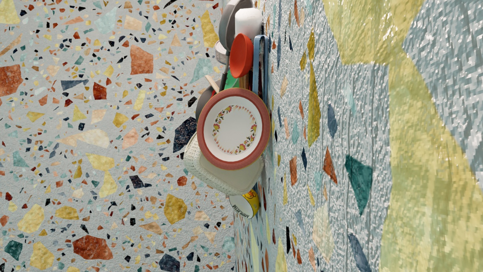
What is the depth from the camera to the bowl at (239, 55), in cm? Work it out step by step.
Edge pixels: (242, 33), (240, 77)
Actual span across the line of sight ~ 12.2 cm
Apparent span = sqrt((242 - 240)**2 + (77 - 33)**2) = 44 px
Focal length ~ 350 px
Distance from the camera = focal length * actual span / apparent span = 350 * 12.2 / 44 = 97.0 cm
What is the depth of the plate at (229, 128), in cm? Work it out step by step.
Edge pixels: (233, 87), (233, 170)
Actual span across the line of sight ~ 22.8 cm
Apparent span = 170 - 87 = 83 px
Distance from the camera = focal length * actual span / apparent span = 350 * 22.8 / 83 = 96.1 cm
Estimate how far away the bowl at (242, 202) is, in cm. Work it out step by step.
Edge pixels: (230, 204), (258, 196)
Actual span across the line of sight ~ 10.2 cm
Apparent span = sqrt((258 - 230)**2 + (204 - 196)**2) = 29 px
Distance from the camera = focal length * actual span / apparent span = 350 * 10.2 / 29 = 123.1 cm
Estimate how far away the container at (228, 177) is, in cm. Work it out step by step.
Edge pixels: (184, 152), (258, 178)
Actual span across the line of sight ~ 24.7 cm
Apparent span = sqrt((258 - 184)**2 + (178 - 152)**2) = 78 px
Distance from the camera = focal length * actual span / apparent span = 350 * 24.7 / 78 = 110.8 cm
